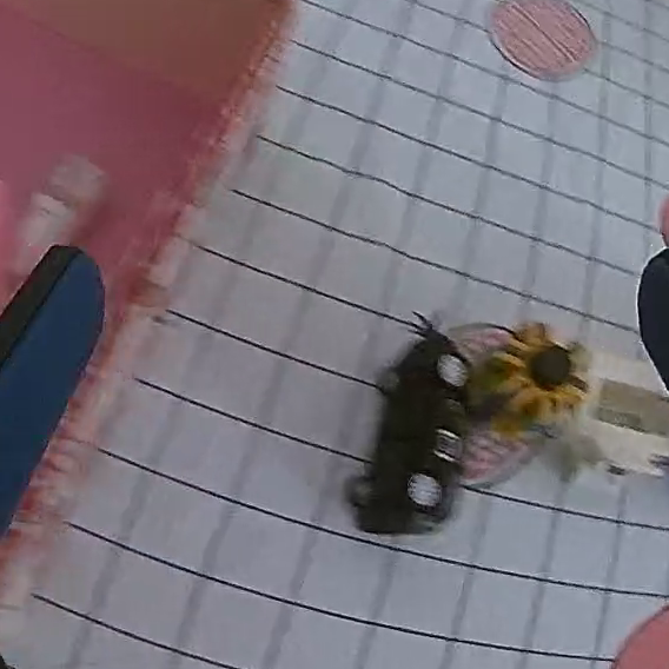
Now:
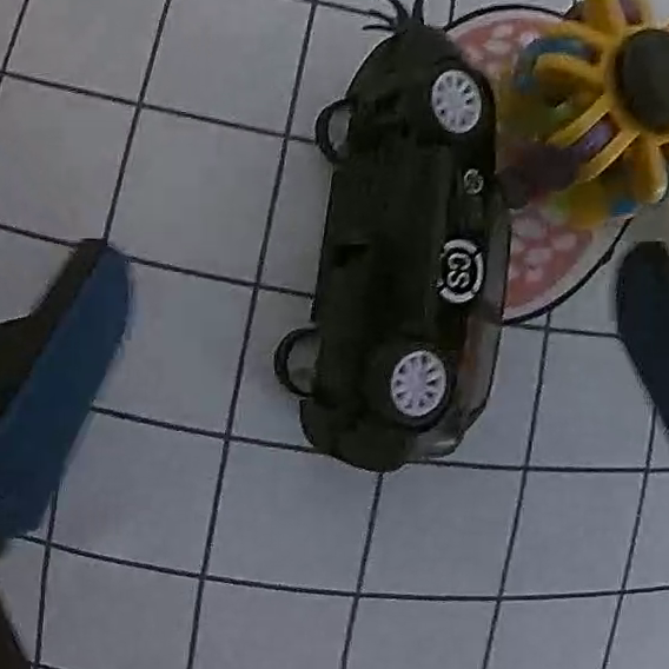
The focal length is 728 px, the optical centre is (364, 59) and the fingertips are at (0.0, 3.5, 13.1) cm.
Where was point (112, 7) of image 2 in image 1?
[271, 302]
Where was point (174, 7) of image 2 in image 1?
[305, 307]
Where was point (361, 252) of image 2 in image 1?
[401, 436]
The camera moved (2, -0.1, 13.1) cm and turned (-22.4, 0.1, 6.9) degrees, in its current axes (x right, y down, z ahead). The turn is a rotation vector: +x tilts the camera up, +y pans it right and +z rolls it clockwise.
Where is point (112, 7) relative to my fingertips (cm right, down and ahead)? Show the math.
Match in image 1: (271, 302)
Lens distortion: small
With the camera's turn undone = (271, 302) rotated by (22.4, -0.1, -6.9) degrees = (286, 18)
Parallax in x = 286 - 112 = 174 px
Pixels from centre = 286 - 364 = -78 px
Depth = (focal length × move right - pixels from centre × move ahead) / parallax = (728 × 2 - (-78) × 13.1) / 174 = (1456 - (-1021.8)) / 174 = 2477.8 / 174 = 14.2 cm
Right of the camera ≈ -5.2 cm
Down from the camera ≈ -1.1 cm
Offset = (right, down, depth) - fingertips = (-5.2, -1.1, 14.2) - (0.0, 3.5, 13.1) = (-5.2, -4.6, 1.1) cm
If I closed now, would that point be between the fingertips? no
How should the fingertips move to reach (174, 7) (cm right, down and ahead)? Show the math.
Match in image 1: (305, 307)
Lens distortion: small
With the camera's turn undone = (305, 307) rotated by (22.4, -0.1, -6.9) degrees = (319, 19)
Parallax in x = 319 - 174 = 145 px
Pixels from centre = 319 - 364 = -45 px
Depth = (focal length × move right - pixels from centre × move ahead) / parallax = (728 × 2 - (-45) × 13.1) / 145 = (1456 - (-589.5)) / 145 = 2045.5 / 145 = 14.1 cm
Right of the camera = (x - centre x) × depth / focal length = (174 - 364) × 14.1 / 728 = -3.7 cm
Down from the camera = (y - centre y) × depth / focal length = (7 - 59) × 14.1 / 728 = -1.0 cm
Offset = (right, down, depth) - fingertips = (-3.7, -1.0, 14.1) - (0.0, 3.5, 13.1) = (-3.7, -4.5, 1.0) cm
If I closed now, would that point be between the fingertips? no
